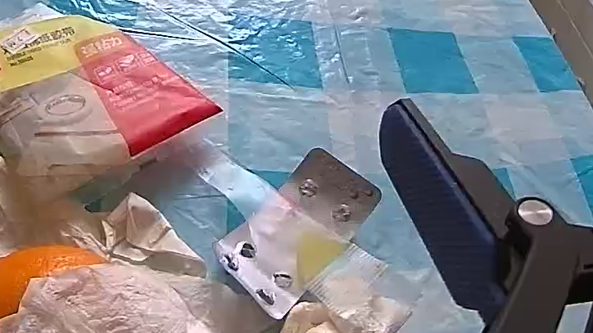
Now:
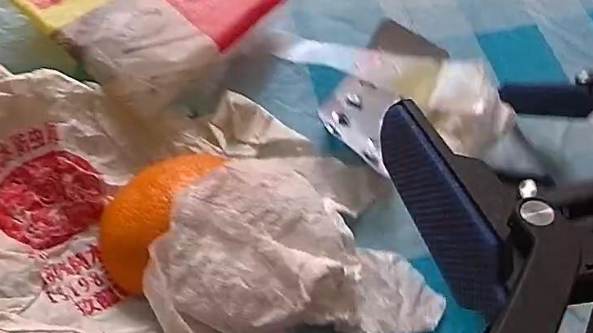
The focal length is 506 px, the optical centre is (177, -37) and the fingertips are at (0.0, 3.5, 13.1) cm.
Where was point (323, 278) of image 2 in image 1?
out of view
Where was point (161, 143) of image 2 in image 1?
[49, 229]
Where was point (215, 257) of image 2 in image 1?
out of view
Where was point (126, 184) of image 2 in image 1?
[4, 258]
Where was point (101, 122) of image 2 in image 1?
out of view
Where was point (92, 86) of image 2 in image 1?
out of view
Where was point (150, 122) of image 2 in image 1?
[40, 207]
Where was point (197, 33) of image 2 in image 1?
[113, 131]
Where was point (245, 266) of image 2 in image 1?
out of view
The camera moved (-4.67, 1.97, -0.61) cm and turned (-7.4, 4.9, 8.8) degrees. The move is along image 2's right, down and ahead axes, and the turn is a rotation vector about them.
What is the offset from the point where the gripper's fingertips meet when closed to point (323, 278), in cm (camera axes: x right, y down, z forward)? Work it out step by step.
In image 1: out of view, so can't triangulate
Estimated depth ~ 14.1 cm
Right of the camera ~ 4.9 cm
Down from the camera ~ 10.6 cm
From the fingertips = (right, down, depth) - fingertips = (4.9, 10.6, 14.1) - (0.0, 3.5, 13.1) = (4.9, 7.1, 1.0) cm
If I closed now, would that point be between the fingertips? no
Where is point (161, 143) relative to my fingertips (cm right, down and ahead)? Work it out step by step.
In image 1: (49, 229)
Lens distortion: too large to triangulate
Estimated depth ~ 19.8 cm
Right of the camera ~ -0.6 cm
Down from the camera ~ 7.4 cm
From the fingertips = (right, down, depth) - fingertips = (-0.6, 7.4, 19.8) - (0.0, 3.5, 13.1) = (-0.6, 3.9, 6.7) cm
If I closed now, would that point be between the fingertips? no
